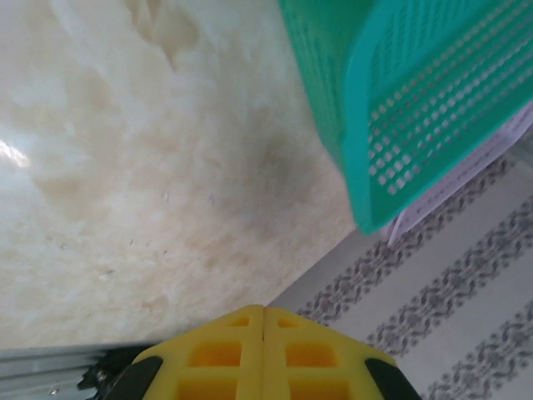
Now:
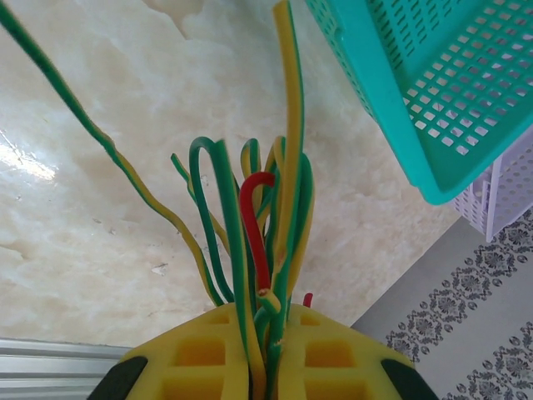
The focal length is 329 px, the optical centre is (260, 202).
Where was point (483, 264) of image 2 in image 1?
[379, 256]
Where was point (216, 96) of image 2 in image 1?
[192, 123]
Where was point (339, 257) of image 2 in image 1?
[269, 253]
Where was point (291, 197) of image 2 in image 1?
moved
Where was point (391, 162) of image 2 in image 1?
[327, 177]
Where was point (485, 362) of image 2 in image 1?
[369, 336]
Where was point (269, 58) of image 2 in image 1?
[247, 92]
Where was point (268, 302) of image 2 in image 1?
moved
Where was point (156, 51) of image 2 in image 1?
[143, 81]
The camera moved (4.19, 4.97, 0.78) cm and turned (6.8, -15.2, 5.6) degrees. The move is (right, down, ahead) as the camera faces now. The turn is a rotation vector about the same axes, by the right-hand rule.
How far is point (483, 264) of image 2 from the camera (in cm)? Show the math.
In image 1: (379, 256)
Lens distortion: small
With the camera's turn undone = (379, 256) rotated by (-6.8, 15.2, -5.6) degrees = (504, 290)
Parallax in y = 290 - 264 = 26 px
Pixels from centre = 290 - 202 = 88 px
Depth = (focal length * move down - pixels from centre * move ahead) / parallax = (329 * 4.97 - 88 * 0.78) / 26 = (1635.13 - 68.64) / 26 = 1566.49 / 26 = 60.2 cm
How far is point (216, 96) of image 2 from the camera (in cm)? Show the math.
In image 1: (192, 123)
Lens distortion: small
With the camera's turn undone = (192, 123) rotated by (-6.8, 15.2, -5.6) degrees = (275, 167)
Parallax in y = 167 - 96 = 71 px
Pixels from centre = 167 - 202 = -35 px
Depth = (focal length * move down - pixels from centre * move ahead) / parallax = (329 * 4.97 - (-35) * 0.78) / 71 = (1635.13 - (-27.3)) / 71 = 1662.43 / 71 = 23.4 cm
